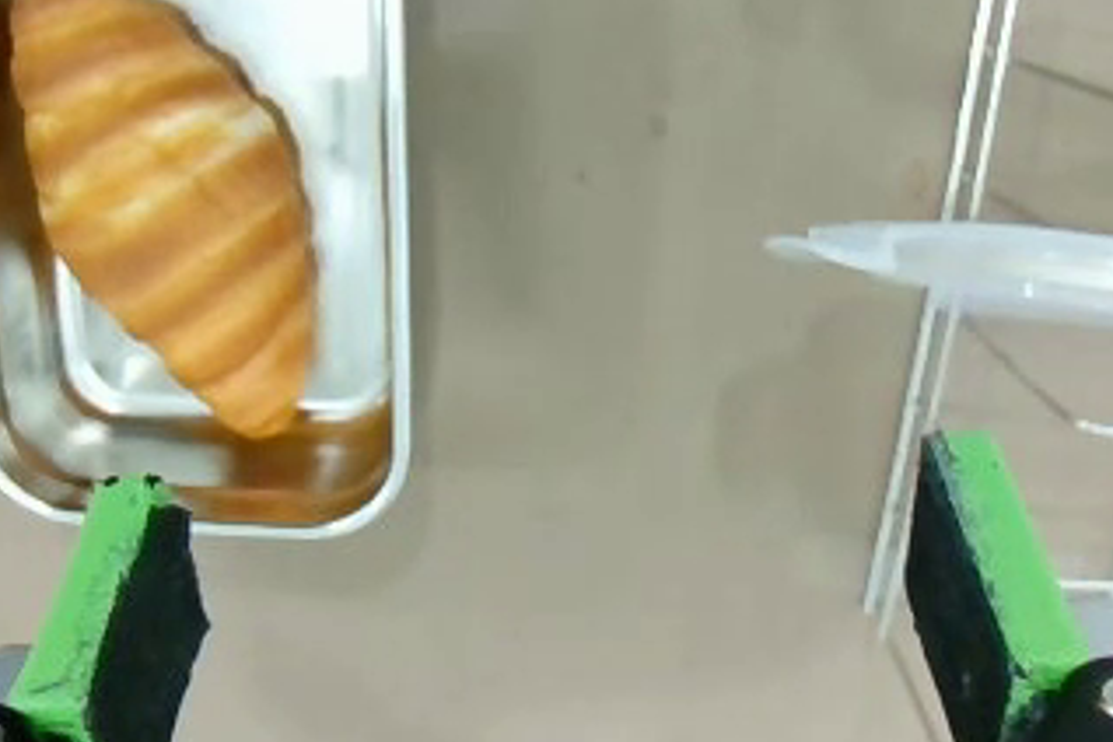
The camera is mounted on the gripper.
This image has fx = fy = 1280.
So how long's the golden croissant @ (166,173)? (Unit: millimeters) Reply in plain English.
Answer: I'd say 122 mm.
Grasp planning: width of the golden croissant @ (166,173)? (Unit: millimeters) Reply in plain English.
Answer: Just about 69 mm.
